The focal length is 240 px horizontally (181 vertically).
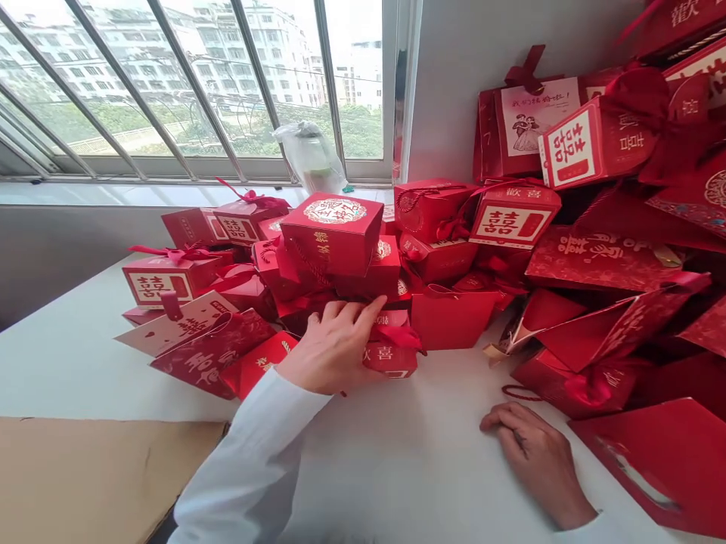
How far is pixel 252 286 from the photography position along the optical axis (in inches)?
16.12

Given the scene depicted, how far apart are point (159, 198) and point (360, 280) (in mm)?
735

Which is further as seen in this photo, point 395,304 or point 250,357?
point 395,304

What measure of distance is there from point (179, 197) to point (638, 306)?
976 millimetres

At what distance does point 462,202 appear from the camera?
31.7 cm

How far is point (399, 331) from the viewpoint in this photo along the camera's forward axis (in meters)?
0.252

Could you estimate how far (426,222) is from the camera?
33.1 centimetres

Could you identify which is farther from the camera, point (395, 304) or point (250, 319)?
point (395, 304)

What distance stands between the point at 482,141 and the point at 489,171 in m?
0.057

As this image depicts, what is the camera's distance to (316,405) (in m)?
0.190

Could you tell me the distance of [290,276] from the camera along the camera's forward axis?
273mm

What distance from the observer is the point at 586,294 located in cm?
36.2

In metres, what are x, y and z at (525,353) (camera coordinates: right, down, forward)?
(0.259, 0.173, 0.353)

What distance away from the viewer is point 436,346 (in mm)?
329

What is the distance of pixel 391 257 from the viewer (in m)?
0.340

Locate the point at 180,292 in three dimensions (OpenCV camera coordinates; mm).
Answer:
(-277, 41, 403)

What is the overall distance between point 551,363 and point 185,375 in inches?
16.85

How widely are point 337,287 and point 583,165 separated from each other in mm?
348

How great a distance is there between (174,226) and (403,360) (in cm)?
52.8

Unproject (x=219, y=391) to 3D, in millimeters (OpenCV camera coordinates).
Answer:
(-177, 199, 321)
